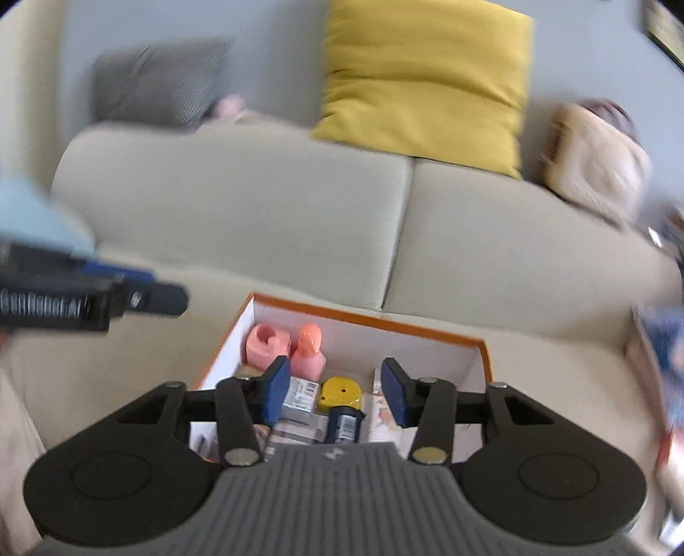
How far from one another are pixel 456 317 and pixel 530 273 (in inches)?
7.18

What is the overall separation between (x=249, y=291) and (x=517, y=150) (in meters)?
0.672

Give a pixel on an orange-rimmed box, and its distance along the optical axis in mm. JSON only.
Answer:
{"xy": [363, 320], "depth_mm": 386}

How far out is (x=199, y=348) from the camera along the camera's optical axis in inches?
17.29

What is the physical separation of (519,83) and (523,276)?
42.3 centimetres

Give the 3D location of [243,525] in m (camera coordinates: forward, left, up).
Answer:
(0.036, 0.014, -0.035)

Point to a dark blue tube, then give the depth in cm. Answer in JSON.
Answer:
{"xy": [344, 423], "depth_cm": 35.8}

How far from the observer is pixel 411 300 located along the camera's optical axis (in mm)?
610

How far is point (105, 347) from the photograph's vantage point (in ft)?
1.302

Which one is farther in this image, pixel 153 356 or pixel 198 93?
pixel 198 93

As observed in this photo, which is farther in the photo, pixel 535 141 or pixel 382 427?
pixel 535 141

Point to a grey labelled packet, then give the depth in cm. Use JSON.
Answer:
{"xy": [301, 395], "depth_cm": 39.3}

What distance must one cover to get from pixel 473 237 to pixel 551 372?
1.006ft

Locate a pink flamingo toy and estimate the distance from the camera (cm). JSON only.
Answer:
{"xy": [309, 350], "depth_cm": 39.3}

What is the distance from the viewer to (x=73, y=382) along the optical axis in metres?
0.334

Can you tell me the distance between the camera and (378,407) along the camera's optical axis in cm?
40.2

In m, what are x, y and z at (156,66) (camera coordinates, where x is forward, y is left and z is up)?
(0.553, 0.451, 0.559)

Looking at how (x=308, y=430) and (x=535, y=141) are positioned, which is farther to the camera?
(x=535, y=141)

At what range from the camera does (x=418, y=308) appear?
61.2cm

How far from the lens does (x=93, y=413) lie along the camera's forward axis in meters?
0.312

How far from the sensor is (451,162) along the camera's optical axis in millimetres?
564

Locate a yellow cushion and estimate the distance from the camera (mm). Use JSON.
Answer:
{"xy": [423, 77], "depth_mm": 504}
